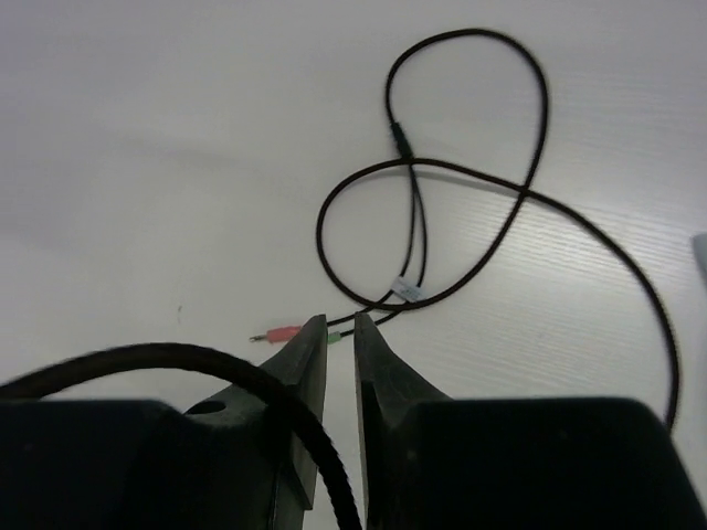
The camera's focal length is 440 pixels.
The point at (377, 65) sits 0.31 meters from the camera.
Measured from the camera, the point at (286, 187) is 0.32 meters away.
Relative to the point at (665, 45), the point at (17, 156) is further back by 0.11 meters.
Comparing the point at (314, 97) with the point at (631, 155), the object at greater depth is the point at (314, 97).
